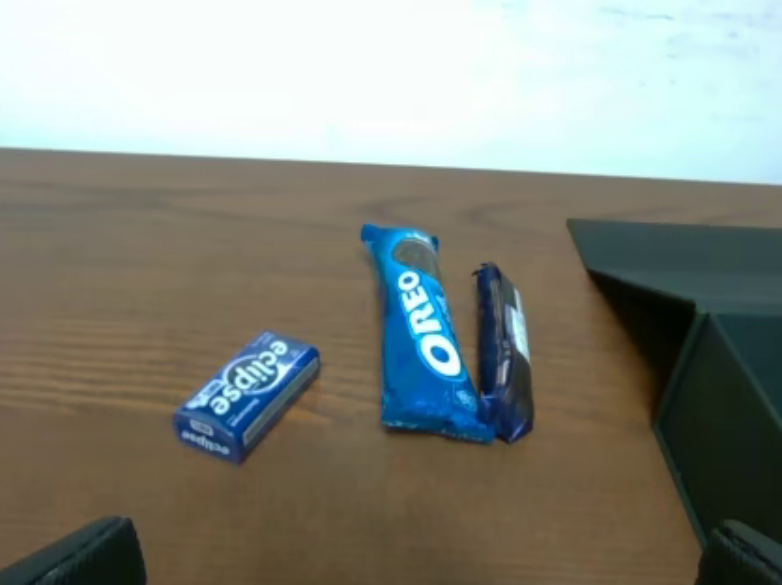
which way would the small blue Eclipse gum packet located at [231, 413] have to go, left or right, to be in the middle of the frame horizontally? right
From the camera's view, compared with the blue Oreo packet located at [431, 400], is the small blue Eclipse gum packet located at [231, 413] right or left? left
